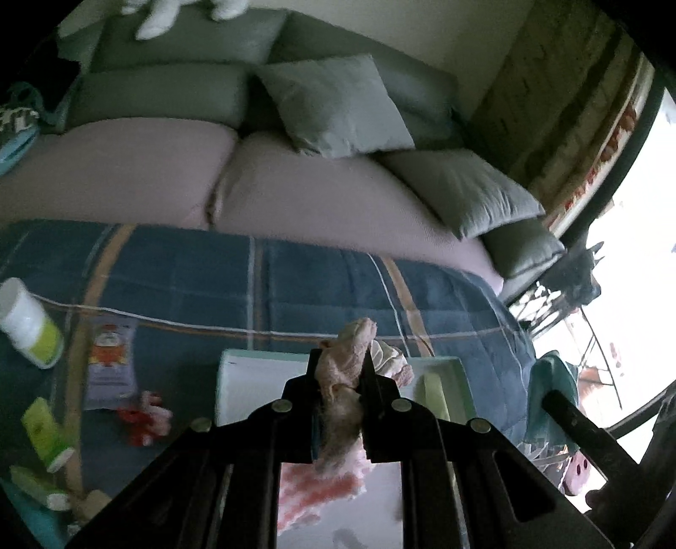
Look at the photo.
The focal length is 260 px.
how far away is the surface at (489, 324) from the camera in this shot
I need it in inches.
15.1 inches
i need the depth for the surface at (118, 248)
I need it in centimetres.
23.1 centimetres
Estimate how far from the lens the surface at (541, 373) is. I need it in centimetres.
13.5 centimetres
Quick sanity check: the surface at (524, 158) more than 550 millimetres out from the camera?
Yes
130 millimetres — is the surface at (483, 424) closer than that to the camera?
Yes
